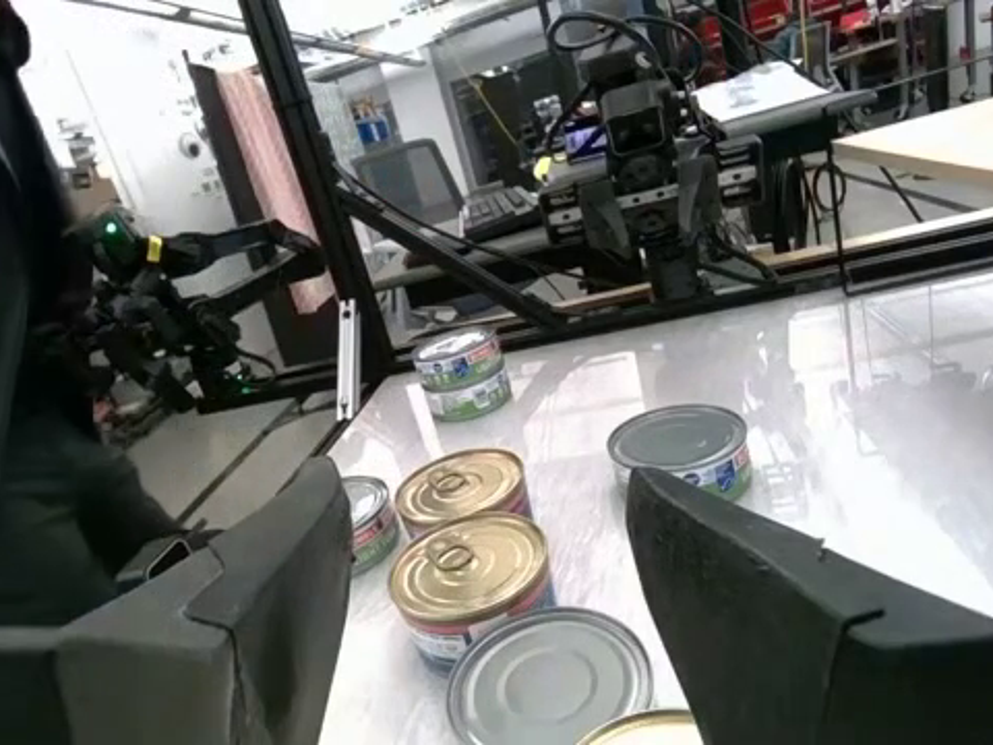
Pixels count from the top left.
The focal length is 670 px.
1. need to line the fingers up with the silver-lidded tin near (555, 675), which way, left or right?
right
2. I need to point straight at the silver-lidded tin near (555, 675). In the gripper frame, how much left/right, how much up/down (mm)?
right 40 / down 159
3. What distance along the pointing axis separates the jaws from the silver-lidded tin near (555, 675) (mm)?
119
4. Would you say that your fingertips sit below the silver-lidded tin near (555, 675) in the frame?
no
